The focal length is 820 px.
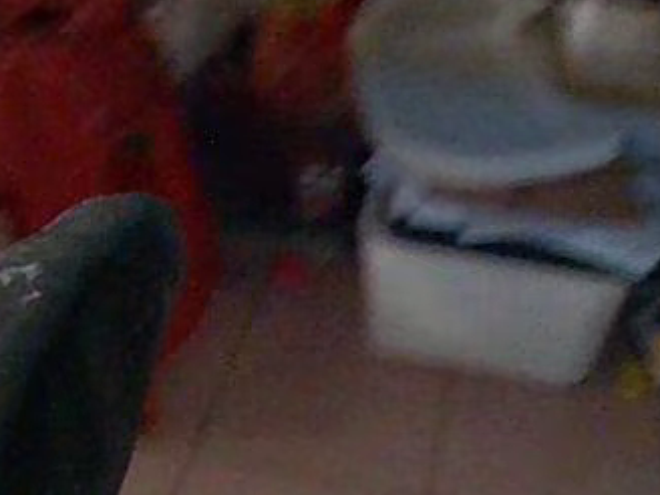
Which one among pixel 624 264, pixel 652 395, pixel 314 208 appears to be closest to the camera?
pixel 624 264

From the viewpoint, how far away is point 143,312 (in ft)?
0.29

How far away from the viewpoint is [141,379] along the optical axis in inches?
3.60

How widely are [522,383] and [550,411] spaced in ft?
0.16

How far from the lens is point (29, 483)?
0.218ft

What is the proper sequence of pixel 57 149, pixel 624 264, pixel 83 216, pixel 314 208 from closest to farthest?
pixel 83 216
pixel 57 149
pixel 624 264
pixel 314 208

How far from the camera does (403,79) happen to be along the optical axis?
38.73 inches

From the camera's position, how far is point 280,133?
1.08 m

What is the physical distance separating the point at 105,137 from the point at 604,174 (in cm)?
53.4

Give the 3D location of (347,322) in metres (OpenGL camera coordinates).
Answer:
(0.024, -0.094, -1.049)

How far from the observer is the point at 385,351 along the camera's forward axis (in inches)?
40.02

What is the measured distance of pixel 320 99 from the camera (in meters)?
1.05

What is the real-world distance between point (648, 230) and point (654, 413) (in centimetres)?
24.5

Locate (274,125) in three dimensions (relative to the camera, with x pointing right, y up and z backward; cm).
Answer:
(-7.0, 15.9, -107.3)

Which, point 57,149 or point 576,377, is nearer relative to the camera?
point 57,149

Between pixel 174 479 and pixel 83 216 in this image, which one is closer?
pixel 83 216

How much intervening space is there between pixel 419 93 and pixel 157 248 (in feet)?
2.95

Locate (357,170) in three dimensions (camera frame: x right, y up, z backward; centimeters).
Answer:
(3.8, 10.3, -108.8)

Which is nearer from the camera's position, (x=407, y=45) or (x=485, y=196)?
(x=485, y=196)

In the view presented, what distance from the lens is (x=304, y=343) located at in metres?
1.02

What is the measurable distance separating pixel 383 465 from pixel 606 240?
34.4 cm

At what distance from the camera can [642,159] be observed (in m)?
0.93

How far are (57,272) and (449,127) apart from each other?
0.87 metres
